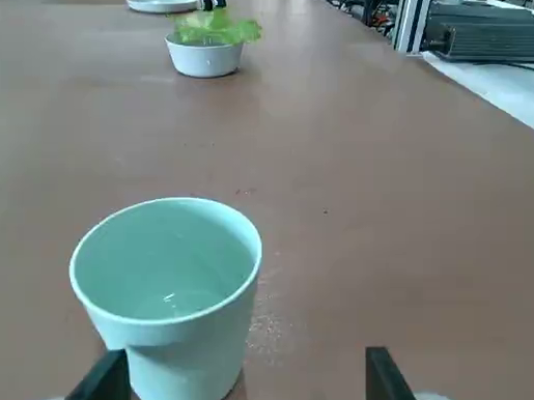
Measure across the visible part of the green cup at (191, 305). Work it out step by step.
Real span ~ 9.9 cm
Edge pixels: (132, 205), (236, 381)
Span in the image = sqrt((236 - 132)**2 + (381 - 205)**2) = 204 px
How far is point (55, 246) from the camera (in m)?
0.287
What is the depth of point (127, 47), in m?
0.718
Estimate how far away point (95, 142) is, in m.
0.418
